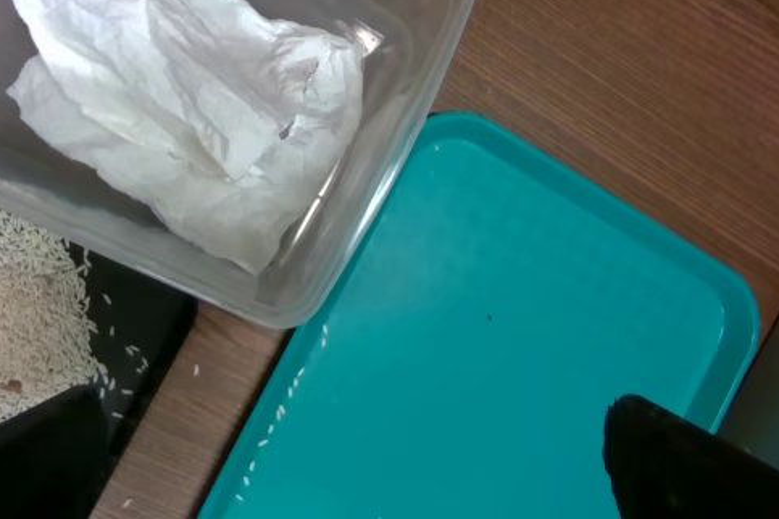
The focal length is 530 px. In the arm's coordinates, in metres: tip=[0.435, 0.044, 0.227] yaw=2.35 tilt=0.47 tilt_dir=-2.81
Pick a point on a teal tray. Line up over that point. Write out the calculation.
Teal tray: pixel (523, 307)
Spot straight below the gripper: (289, 299)
Offset right in the picture ≈ 0.166 m
Offset up in the picture ≈ -0.024 m
Picture right, in the arm's axes = (cos(yaw), sin(yaw)) = (cos(2.35), sin(2.35)) = (-0.703, 0.711)
Picture up, in the arm's axes = (-sin(yaw), cos(yaw)) = (-0.711, -0.703)
Move = offset right × picture right + offset up × picture up = 0.166 × (-0.703, 0.711) + (-0.024) × (-0.711, -0.703) = (-0.100, 0.135) m
New position = tip + move = (0.435, 0.044) + (-0.100, 0.135) = (0.335, 0.179) m
Length of the move = √((-0.100)² + 0.135²) = 0.168 m
Lined up before moving (within 0.02 m)? 0.168 ≥ 0.02, so no
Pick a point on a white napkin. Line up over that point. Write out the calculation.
White napkin: pixel (189, 94)
Spot straight below the gripper: (289, 299)
Offset right in the picture ≈ -0.045 m
Offset up in the picture ≈ 0.094 m
Picture right, in the arm's axes = (cos(yaw), sin(yaw)) = (cos(2.35), sin(2.35)) = (-0.703, 0.711)
Picture up, in the arm's axes = (-sin(yaw), cos(yaw)) = (-0.711, -0.703)
Move = offset right × picture right + offset up × picture up = -0.045 × (-0.703, 0.711) + 0.094 × (-0.711, -0.703) = (-0.035, -0.098) m
New position = tip + move = (0.435, 0.044) + (-0.035, -0.098) = (0.400, -0.054) m
Length of the move = √((-0.035)² + (-0.098)²) = 0.104 m
Lined up before moving (within 0.02 m)? 0.104 ≥ 0.02, so no
